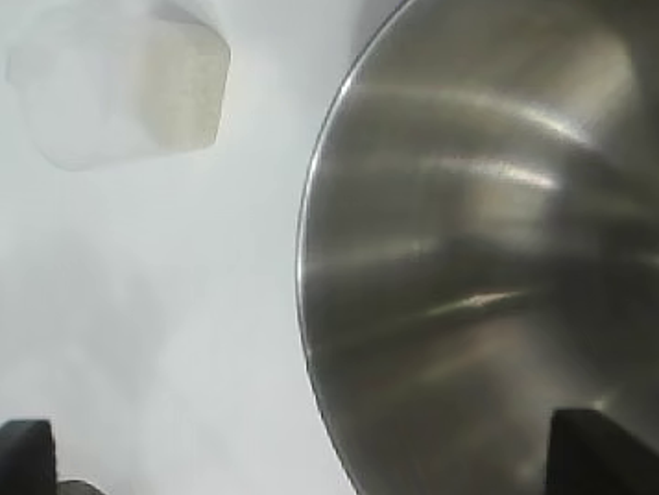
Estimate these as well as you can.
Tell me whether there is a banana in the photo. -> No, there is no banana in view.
Distance, the point @ column 120, row 76 to the point at column 203, row 392? No need to be exact. Write numbers in words. -> six inches
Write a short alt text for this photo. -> A shiny, rounded metal bowl sits on a white surface near a pale translucent object, with dark gripper tips at the bottom edge.
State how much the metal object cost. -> Can't tell its price from a photo.
